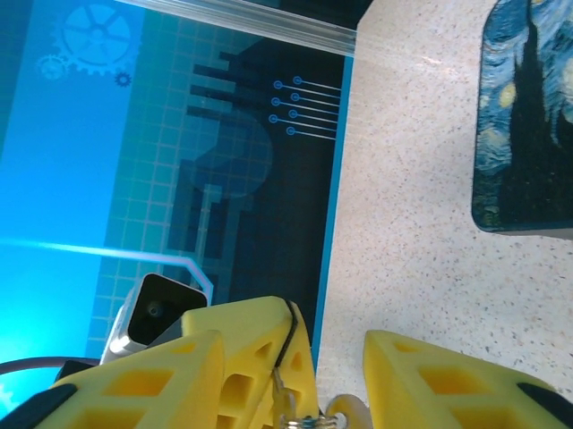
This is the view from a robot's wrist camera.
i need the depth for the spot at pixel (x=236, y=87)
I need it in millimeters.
about 702 mm
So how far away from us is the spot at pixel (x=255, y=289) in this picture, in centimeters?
about 68.3 cm
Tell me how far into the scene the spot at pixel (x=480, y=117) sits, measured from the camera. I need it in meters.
about 0.191 m
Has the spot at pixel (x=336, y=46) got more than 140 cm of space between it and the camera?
no
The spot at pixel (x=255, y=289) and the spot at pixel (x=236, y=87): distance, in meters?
about 0.404 m
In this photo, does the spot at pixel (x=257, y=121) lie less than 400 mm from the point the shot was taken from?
no
